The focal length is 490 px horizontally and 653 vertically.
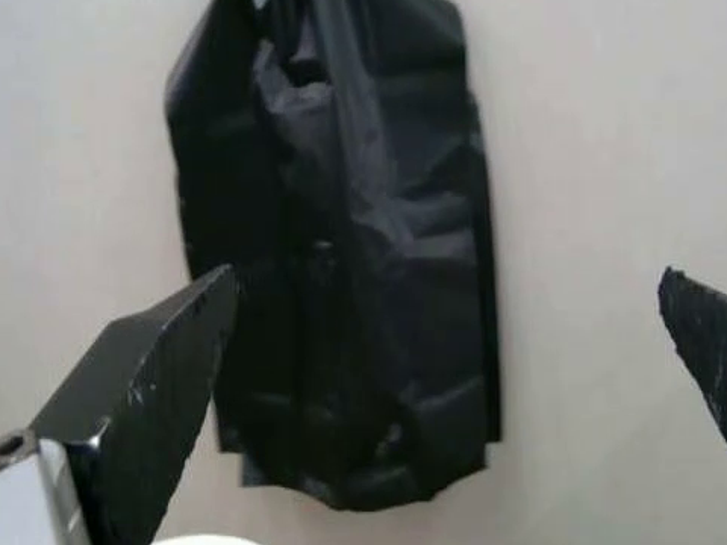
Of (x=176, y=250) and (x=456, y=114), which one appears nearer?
(x=456, y=114)

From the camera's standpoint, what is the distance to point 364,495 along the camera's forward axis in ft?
1.456

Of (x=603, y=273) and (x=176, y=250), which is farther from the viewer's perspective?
(x=176, y=250)

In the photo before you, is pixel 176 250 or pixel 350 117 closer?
pixel 350 117

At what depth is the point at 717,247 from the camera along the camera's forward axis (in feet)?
1.375

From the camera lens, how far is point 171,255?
544mm

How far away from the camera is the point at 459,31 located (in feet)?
1.316

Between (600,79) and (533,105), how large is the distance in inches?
2.24

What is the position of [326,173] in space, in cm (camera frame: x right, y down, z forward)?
(-2.9, -6.0, 40.1)

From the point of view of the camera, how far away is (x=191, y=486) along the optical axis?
0.632m

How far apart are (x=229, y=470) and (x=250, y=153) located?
0.317 metres

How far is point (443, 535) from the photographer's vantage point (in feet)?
1.888

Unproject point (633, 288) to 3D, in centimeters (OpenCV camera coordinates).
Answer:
(25.5, 1.1, 44.5)

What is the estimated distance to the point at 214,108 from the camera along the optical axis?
1.469ft

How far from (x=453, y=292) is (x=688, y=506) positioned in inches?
12.60

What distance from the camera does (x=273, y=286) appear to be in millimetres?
462

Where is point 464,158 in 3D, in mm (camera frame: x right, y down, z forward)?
(88, -75, 422)

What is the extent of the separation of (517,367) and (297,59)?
0.305 meters

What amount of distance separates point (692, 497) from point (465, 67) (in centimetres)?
40.9

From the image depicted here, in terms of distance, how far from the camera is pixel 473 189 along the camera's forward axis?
42.8cm

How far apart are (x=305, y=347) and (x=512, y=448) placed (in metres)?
0.240
